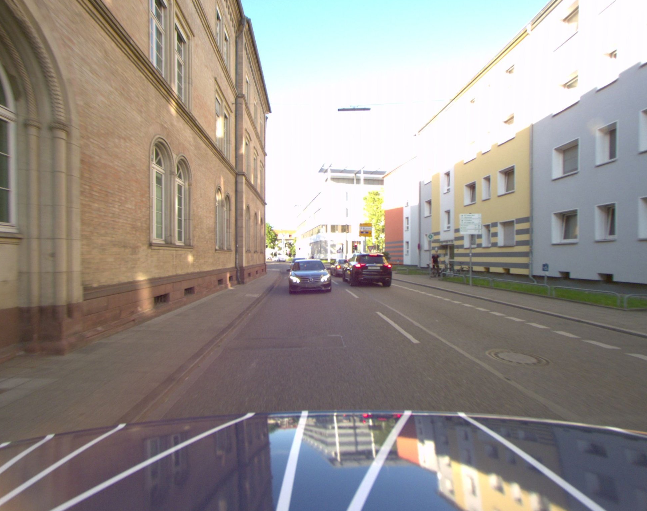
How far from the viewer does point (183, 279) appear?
29.7ft

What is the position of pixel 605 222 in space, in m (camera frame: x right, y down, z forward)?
(10.18, -1.20, 11.76)

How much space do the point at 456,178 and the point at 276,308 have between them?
17.0m

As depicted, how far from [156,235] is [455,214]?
63.4ft

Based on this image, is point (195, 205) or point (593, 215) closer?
point (195, 205)

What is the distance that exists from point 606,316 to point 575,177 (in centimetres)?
707

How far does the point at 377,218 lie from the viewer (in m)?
56.0

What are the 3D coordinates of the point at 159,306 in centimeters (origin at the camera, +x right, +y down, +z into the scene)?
(-433, 134, 773)

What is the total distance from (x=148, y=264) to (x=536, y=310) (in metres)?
10.5

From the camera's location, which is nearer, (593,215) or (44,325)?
(44,325)

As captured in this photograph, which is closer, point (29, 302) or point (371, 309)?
point (29, 302)

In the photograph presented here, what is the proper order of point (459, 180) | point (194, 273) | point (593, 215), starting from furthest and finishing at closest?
point (459, 180) > point (593, 215) > point (194, 273)

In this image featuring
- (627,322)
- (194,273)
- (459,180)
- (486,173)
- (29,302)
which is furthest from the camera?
(459,180)

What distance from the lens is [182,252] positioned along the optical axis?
8.84 metres

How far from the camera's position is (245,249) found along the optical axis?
1657 cm

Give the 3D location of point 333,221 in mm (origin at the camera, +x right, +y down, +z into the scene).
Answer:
(2055, -7938, 71223)

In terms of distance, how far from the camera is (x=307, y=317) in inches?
328

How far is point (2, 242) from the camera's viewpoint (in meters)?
3.93

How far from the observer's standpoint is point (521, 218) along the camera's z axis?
1563 cm

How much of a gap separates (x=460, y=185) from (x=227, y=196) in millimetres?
15280

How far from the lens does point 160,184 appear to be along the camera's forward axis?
8.06 metres

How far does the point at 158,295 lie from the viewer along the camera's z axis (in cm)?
726

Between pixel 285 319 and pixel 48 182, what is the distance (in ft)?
18.7
